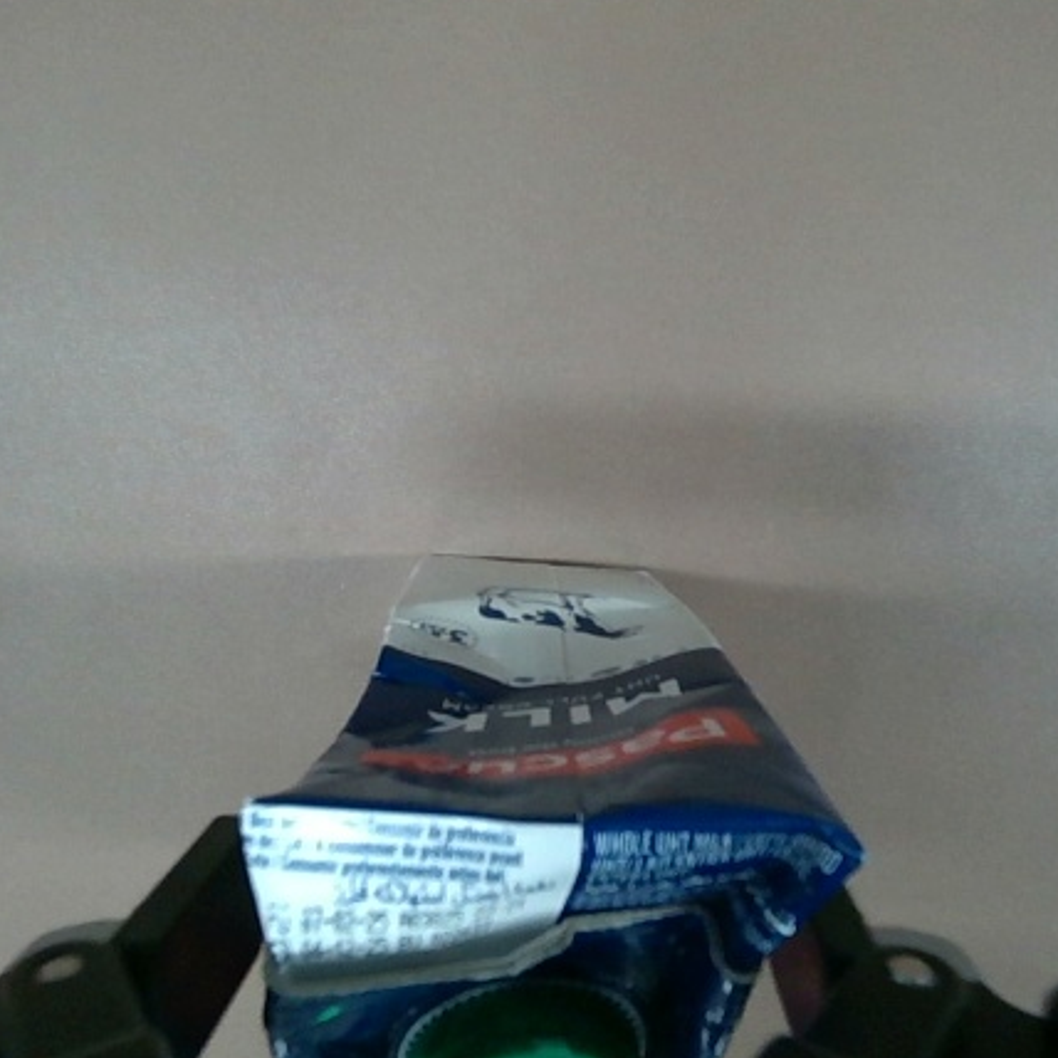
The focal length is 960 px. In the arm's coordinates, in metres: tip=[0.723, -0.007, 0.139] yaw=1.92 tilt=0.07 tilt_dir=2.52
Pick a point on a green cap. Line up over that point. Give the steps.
Green cap: at (520, 1046)
Going straight down, the gripper lands at: (513, 889)
Error right in the picture ≈ 0.002 m
Error up in the picture ≈ 0.005 m (measured in the arm's xy plane; from this camera angle, the point appears below the landing spot)
Picture right, in the arm's axes = (cos(yaw), sin(yaw)) = (cos(1.92), sin(1.92)) = (-0.342, 0.940)
Picture up, in the arm's axes = (-sin(yaw), cos(yaw)) = (-0.940, -0.342)
Move = error right × picture right + error up × picture up = 0.002 × (-0.342, 0.940) + 0.005 × (-0.940, -0.342) = (-0.005, 0.000) m
Target = tip + move = (0.723, -0.007) + (-0.005, 0.000) = (0.718, -0.007) m
Length of the move = √((-0.005)² + 0.000²) = 0.005 m
Already lined up (within 0.02 m)? 0.005 < 0.02, so yes
